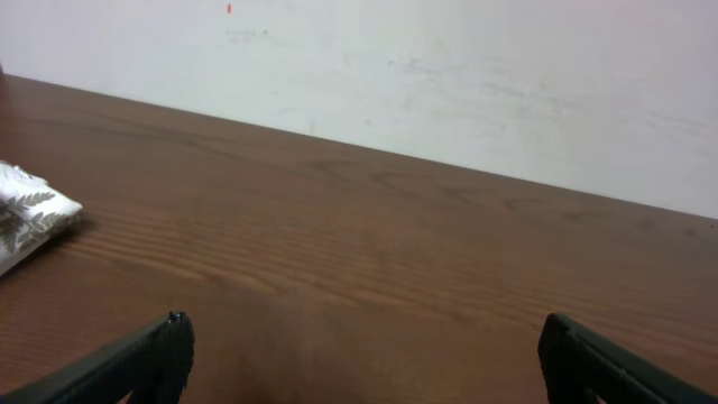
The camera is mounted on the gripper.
Q1. To center the gripper on the white leaf-patterned cloth at (x=24, y=211), go left or right?
A1. left

Q2. Estimate how much forward motion is left before the fingertips draw even with the white leaf-patterned cloth at (x=24, y=211). In inches, please.
A2. 6.5

